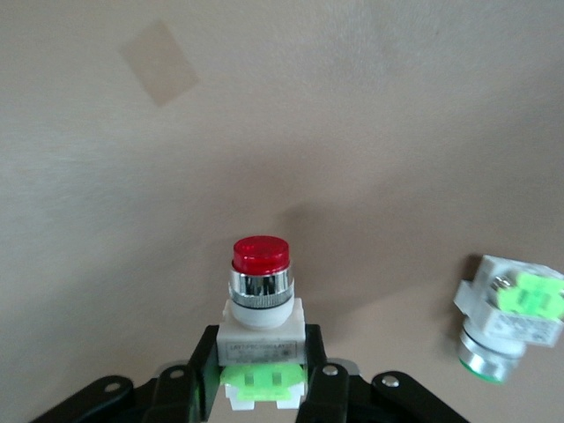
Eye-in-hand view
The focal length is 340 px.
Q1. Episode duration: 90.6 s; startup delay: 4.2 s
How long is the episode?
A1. 90.6 s

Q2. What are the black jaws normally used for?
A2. They are used for gripping and holding objects.

Q3. the depth at point column 148, row 94? (in cm) Number only.
A3. 15.2

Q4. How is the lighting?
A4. Dim and soft, with faint shadows.

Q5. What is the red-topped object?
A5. It is a push button with a red cap and a shiny metal collar.

Q6. Which sits further from the lens, point column 157, row 380 or the red button near column 262, row 290?
A6. red button near column 262, row 290

